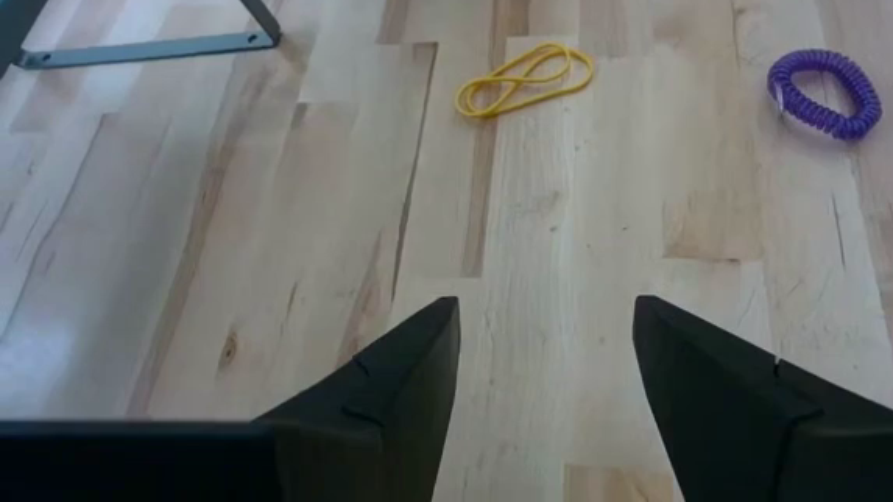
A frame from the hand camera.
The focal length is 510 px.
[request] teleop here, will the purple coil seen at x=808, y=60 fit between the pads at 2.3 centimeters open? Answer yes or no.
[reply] no
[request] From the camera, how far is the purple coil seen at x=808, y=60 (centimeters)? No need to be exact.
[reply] approximately 26 centimeters
